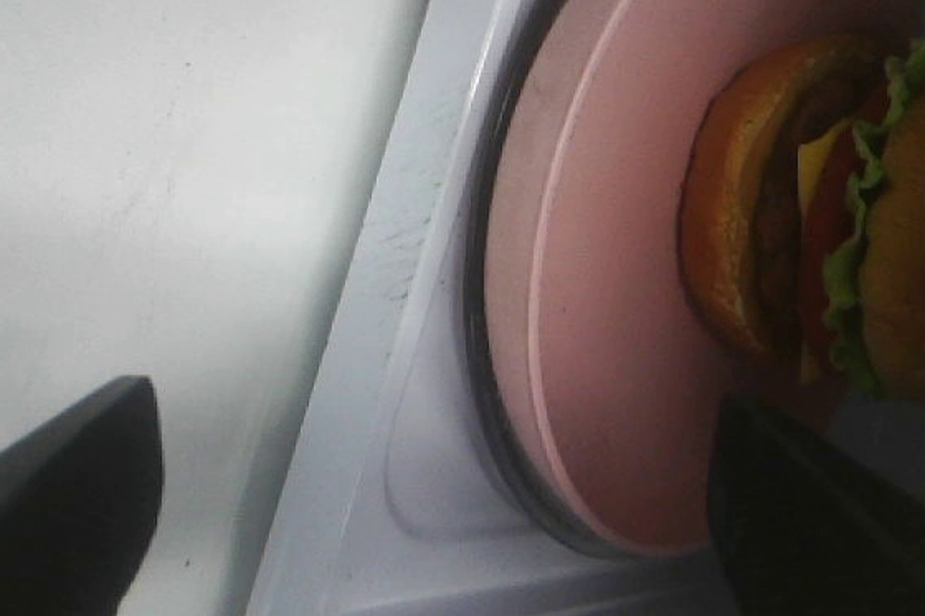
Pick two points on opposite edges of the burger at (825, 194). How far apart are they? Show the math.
True size ≈ 9.6 cm
Edge pixels: (825, 37), (825, 375)
Apparent size = 375 - 37 = 338 px
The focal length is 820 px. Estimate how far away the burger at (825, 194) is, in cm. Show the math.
Distance from the camera = focal length * true size / apparent size = 820 * 9.6 / 338 = 23.3 cm
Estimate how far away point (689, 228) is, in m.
0.246
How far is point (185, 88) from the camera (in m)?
0.207
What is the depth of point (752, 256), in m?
0.233
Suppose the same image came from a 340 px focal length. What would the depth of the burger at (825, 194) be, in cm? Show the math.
Distance from the camera = focal length * true size / apparent size = 340 * 9.6 / 338 = 9.7 cm
